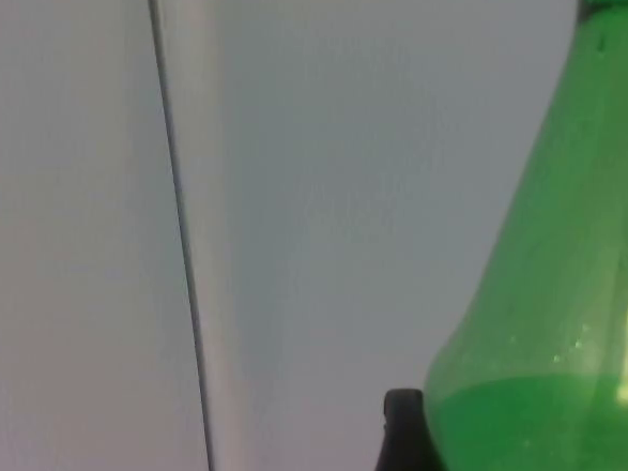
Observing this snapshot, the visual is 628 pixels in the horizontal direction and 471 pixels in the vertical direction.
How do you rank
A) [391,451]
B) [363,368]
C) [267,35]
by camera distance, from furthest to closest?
[363,368] > [267,35] > [391,451]

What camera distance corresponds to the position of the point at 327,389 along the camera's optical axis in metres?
0.285

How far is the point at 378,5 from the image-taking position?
0.762 ft

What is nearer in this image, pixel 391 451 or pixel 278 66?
pixel 391 451

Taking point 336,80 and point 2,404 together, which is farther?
point 336,80

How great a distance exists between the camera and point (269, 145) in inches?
9.42

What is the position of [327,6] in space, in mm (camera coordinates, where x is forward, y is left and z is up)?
(229, -5, 78)

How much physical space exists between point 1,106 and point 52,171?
0.023m

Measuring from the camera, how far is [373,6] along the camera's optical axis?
9.14 inches

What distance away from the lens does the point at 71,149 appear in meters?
0.209

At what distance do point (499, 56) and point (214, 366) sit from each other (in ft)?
0.523

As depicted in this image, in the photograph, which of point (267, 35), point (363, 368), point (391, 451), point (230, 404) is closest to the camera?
point (391, 451)

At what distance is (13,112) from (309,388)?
0.513 feet

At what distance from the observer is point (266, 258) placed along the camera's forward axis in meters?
0.251

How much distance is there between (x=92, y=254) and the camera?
8.58 inches

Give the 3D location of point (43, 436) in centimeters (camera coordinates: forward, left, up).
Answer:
(22.1, 9.1, -6.8)

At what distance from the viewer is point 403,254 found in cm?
27.6

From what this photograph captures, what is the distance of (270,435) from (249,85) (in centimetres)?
14.3

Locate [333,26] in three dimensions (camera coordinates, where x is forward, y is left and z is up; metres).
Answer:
(0.232, -0.007, 0.073)

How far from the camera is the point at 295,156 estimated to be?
0.802 feet

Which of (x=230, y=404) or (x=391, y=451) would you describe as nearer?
(x=391, y=451)

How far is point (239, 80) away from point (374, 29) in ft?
0.169
